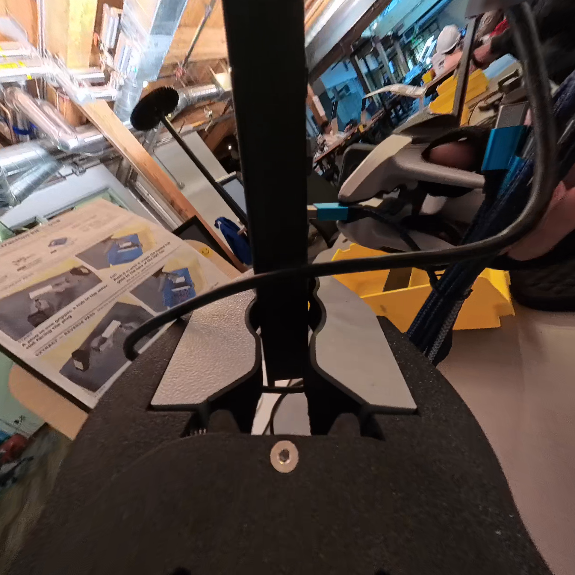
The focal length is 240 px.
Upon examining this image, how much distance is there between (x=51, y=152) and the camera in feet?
8.714

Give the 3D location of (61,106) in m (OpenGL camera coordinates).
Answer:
(-2.407, 1.928, -2.573)

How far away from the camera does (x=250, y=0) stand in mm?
59

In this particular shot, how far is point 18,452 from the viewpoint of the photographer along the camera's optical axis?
4.582 m

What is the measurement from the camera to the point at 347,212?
0.119 m

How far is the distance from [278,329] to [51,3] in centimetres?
337.2

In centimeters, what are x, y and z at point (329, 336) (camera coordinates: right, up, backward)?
(1.5, -1.7, -8.4)

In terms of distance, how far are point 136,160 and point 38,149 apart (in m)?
0.981

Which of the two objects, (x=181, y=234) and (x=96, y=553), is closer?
(x=96, y=553)

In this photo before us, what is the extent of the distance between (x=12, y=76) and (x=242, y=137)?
10.675 feet

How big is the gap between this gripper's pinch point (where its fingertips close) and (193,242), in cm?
39.7

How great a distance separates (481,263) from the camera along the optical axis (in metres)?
0.099

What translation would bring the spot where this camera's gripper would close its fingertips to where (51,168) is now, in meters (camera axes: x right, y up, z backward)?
(-2.717, 1.358, -2.633)

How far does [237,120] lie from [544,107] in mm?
94

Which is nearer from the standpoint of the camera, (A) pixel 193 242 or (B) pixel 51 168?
(A) pixel 193 242

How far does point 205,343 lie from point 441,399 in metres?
0.071

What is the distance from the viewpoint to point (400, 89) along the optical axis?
72.40 inches

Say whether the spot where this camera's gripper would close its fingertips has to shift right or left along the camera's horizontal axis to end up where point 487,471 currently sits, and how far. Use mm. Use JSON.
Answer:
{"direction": "right", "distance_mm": 43}

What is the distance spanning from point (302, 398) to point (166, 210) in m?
5.069

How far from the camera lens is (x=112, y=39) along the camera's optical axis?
217.7 centimetres

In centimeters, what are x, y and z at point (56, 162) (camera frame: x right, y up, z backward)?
(-268.2, 145.3, -280.4)

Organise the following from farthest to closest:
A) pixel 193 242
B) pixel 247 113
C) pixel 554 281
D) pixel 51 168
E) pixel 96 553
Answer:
pixel 51 168 > pixel 193 242 > pixel 554 281 > pixel 247 113 > pixel 96 553

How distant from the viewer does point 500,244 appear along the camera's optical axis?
0.078m

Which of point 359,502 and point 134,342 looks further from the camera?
point 134,342

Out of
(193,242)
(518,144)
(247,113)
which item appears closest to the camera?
(247,113)

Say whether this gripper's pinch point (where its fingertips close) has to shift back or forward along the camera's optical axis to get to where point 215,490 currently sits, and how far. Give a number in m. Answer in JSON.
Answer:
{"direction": "back", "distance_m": 0.100}

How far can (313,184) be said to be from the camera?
61.65 inches
